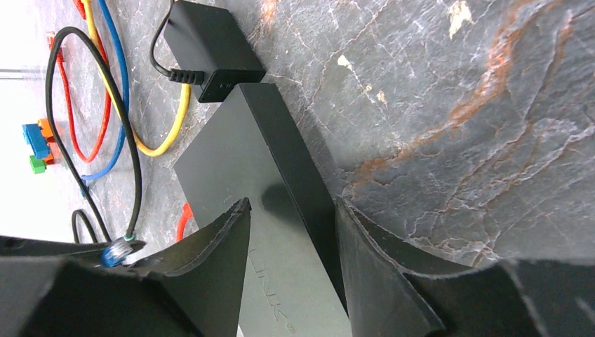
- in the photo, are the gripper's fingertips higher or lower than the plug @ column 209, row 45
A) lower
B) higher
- A
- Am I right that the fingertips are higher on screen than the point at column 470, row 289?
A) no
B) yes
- B
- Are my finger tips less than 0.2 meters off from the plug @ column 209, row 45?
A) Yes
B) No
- A
